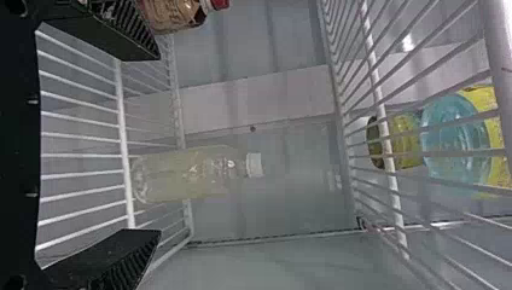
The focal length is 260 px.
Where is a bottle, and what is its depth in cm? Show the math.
Position in the image: (196, 172)
Edges: (193, 147), (199, 195)
Span in the image = sqrt((199 - 193)**2 + (195 - 147)**2) = 48 px
Real span ~ 5.7 cm
Depth = focal length * real span / span in the image = 260 * 5.7 / 48 = 30.9 cm
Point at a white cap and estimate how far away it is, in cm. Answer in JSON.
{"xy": [252, 160], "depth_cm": 30.2}
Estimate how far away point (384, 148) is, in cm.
25.8
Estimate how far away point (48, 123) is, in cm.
50.4
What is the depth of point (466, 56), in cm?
41.0
